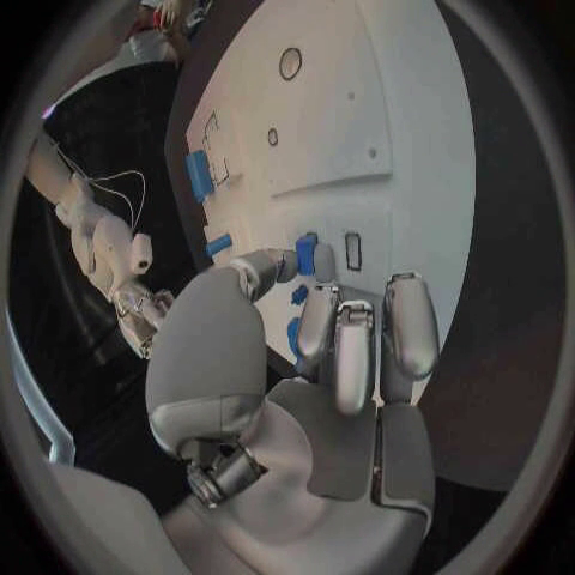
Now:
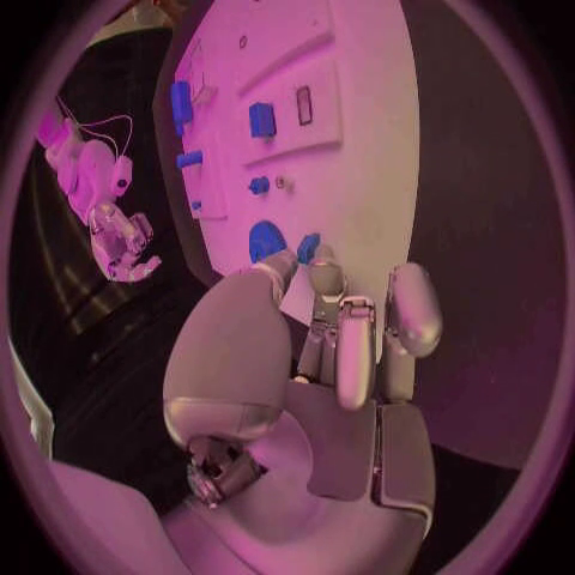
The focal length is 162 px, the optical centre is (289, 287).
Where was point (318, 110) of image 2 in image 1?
[368, 257]
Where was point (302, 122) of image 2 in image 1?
[350, 266]
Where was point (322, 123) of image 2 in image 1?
[371, 273]
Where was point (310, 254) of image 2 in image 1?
hidden
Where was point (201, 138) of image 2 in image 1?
[227, 218]
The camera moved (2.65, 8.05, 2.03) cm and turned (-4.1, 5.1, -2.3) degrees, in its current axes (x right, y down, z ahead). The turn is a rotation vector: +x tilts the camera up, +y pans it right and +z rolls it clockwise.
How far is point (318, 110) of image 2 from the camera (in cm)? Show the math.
Same point in image 1: (368, 257)
Lens distortion: too large to triangulate
Depth ~ 9.1 cm
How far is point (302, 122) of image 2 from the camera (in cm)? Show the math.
Same point in image 1: (350, 266)
Lens distortion: small
Corrected for the turn = (350, 266) rotated by (4.1, -5.1, 2.3) degrees = (336, 257)
Shift in y = 257 - 122 = 135 px
Pixels from centre = 257 - 287 = -30 px
Depth = (focal length * move down - pixels from centre * move ahead) / shift = (162 * 8.05 - (-30) * 2.03) / 135 = (1304.1 - (-60.9)) / 135 = 1365 / 135 = 10.1 cm
